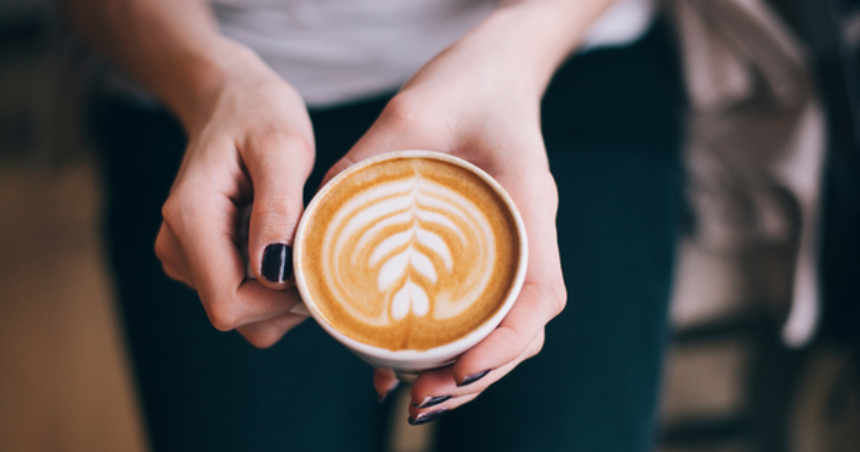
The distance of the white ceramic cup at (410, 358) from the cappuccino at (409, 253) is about 0.050 m.
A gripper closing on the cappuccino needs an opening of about 0.080 m.
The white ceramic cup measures 0.088 m across.
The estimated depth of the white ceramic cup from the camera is 0.237 m.
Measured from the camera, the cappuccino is 0.270 m away.
